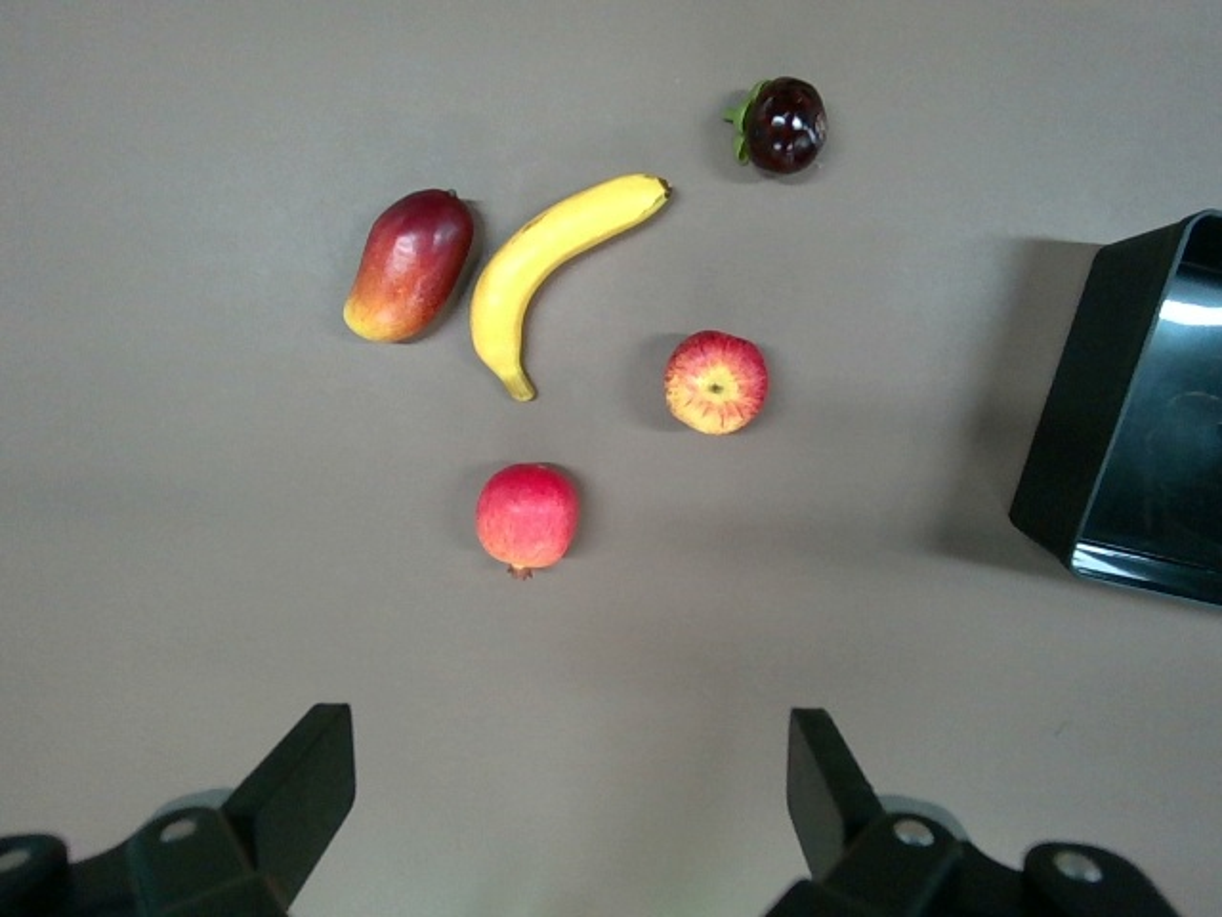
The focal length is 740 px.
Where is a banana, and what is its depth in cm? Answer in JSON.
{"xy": [608, 209], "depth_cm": 51.9}
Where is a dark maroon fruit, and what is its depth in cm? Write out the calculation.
Pixel: (778, 123)
Endpoints: (766, 80), (791, 172)
Size in pixels = sqrt((791 - 766)^2 + (172 - 80)^2) = 95 px
Physical size: about 6.2 cm
Distance = focal length * physical size / size in pixels = 740 * 6.2 / 95 = 48.3 cm
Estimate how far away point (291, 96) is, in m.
0.54
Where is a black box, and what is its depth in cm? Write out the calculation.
Pixel: (1117, 491)
Endpoints: (1116, 243), (1116, 581)
Size in pixels = 581 - 243 = 338 px
Physical size: about 25.5 cm
Distance = focal length * physical size / size in pixels = 740 * 25.5 / 338 = 55.8 cm
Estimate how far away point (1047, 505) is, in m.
0.53
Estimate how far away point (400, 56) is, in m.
0.54
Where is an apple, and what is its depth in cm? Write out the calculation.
Pixel: (715, 377)
Endpoints: (666, 365), (765, 400)
Size in pixels = sqrt((765 - 666)^2 + (400 - 365)^2) = 105 px
Physical size: about 7.3 cm
Distance = focal length * physical size / size in pixels = 740 * 7.3 / 105 = 51.4 cm
